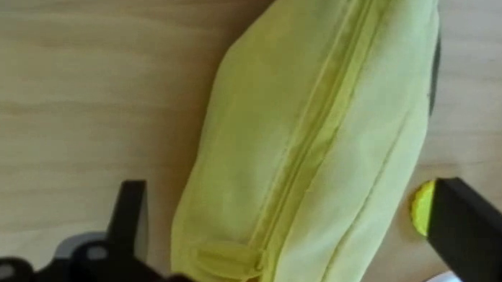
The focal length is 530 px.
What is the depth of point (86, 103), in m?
0.207
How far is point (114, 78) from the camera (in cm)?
20.7
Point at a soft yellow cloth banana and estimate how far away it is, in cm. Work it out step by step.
Location: (316, 116)
Opposite edges: (219, 67), (425, 128)
Span in pixels = sqrt((425 - 219)^2 + (128 - 67)^2) = 215 px
True span: about 8.0 cm
Distance from the camera = focal length * true span / span in pixels = 530 * 8.0 / 215 = 19.7 cm
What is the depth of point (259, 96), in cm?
19.2
